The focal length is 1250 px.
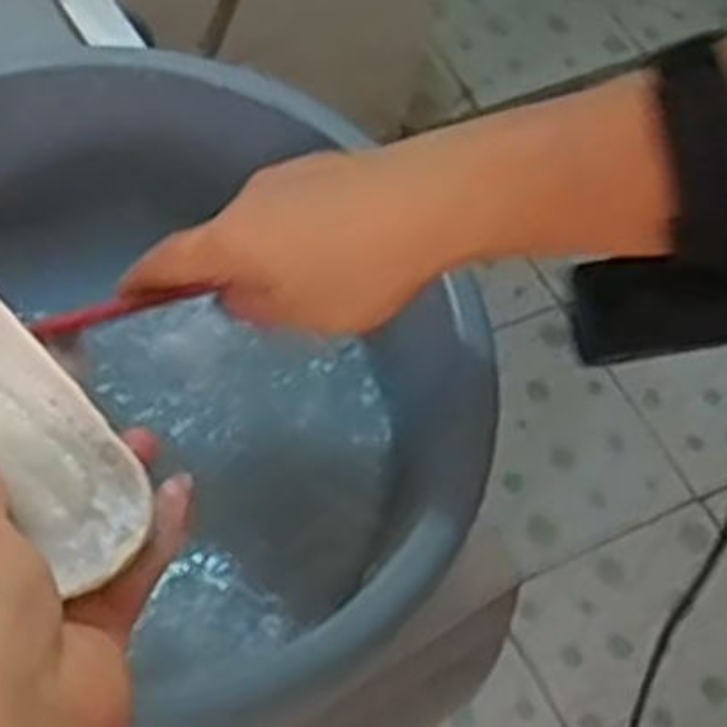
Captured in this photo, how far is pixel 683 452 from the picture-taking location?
161.7 centimetres

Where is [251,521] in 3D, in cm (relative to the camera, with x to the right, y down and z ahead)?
(-4.8, 6.7, 53.3)

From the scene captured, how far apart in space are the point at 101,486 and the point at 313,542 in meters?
0.155

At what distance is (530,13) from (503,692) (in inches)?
45.03

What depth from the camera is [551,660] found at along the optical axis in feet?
4.886

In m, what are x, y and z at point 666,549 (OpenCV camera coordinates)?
(0.357, 0.219, 1.556)

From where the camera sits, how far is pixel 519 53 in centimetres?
211.4

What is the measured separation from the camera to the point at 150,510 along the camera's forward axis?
1.299ft

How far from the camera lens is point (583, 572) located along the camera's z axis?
1550mm

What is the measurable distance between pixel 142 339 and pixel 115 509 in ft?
0.566

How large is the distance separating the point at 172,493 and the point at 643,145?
0.183 meters

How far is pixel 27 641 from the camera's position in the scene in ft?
1.098

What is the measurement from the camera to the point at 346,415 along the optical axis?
1.825 feet

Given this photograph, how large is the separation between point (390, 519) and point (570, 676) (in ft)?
3.379

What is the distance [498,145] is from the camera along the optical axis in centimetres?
38.8

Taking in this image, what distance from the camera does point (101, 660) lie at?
14.12 inches

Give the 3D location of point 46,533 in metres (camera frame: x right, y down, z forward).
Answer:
(-0.101, 0.054, 0.394)
